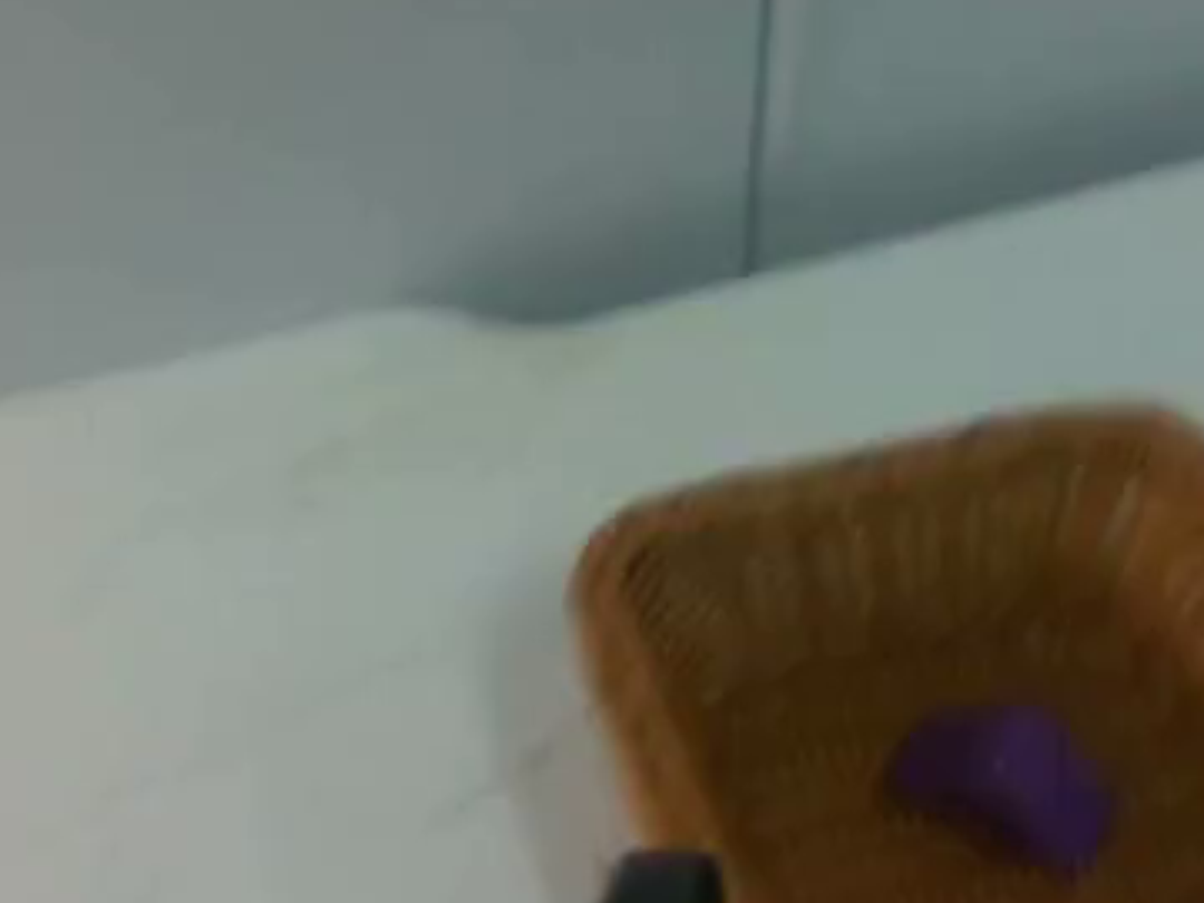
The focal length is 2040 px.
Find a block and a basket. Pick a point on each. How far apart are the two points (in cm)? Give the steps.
Block: pixel (1008, 780), depth ≈ 54.9 cm
Basket: pixel (660, 590), depth ≈ 57.1 cm
Difference across the image ≈ 10.6 cm
Depth difference = 57.1 - 54.9 = 2.2 cm
Distance = √(difference across the image² + depth difference²) = √(10.6² + 2.2²) = 10.8 cm
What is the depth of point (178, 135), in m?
0.632
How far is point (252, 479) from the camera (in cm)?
65.5
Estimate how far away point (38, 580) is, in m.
0.624
